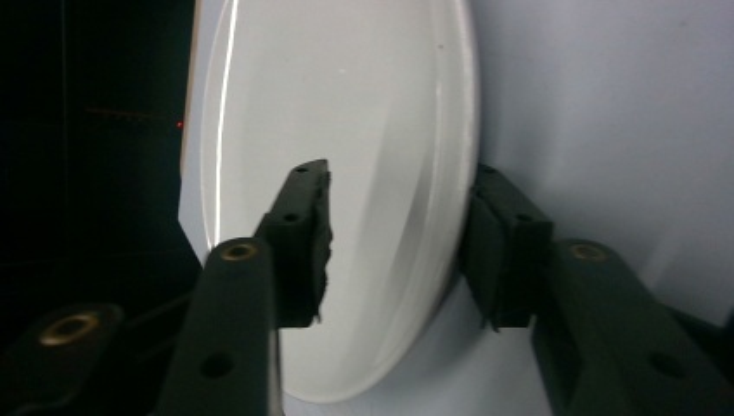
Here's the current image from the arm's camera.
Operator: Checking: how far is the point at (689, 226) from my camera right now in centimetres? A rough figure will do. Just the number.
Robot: 7
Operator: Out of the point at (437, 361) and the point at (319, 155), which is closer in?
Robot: point at (437, 361)
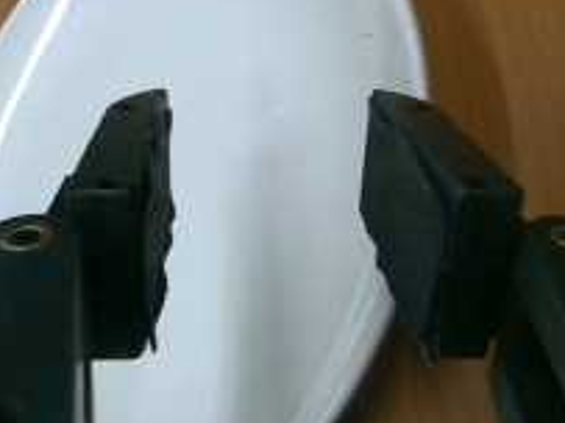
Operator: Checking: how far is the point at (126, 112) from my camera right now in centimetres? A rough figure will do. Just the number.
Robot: 10
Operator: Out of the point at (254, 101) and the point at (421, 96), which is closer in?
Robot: point at (421, 96)
